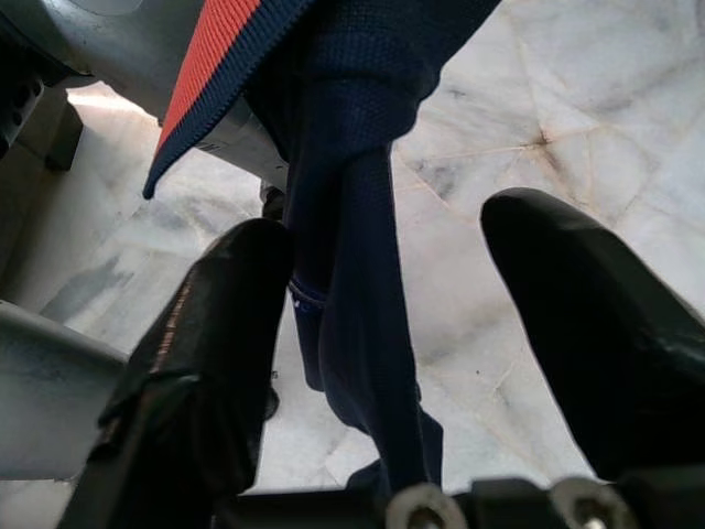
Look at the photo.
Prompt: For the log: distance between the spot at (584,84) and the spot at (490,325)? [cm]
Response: 56.9 centimeters

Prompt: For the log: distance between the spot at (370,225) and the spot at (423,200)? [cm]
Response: 81.4 centimeters

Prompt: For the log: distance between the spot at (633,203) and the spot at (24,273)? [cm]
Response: 119.1 centimeters

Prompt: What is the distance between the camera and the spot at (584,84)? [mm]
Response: 939 millimeters

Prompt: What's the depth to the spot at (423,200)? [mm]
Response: 875 millimeters

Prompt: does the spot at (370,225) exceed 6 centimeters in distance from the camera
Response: Yes

